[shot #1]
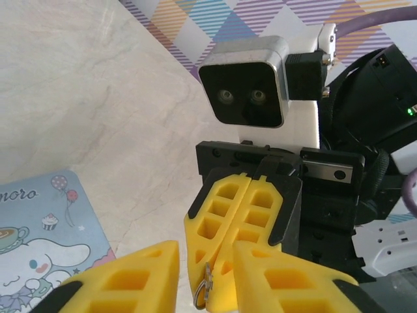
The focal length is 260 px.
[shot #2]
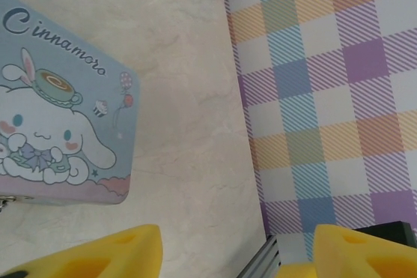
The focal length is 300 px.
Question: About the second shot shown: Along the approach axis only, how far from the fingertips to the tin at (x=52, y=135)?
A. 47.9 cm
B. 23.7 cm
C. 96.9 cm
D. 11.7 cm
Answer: D.

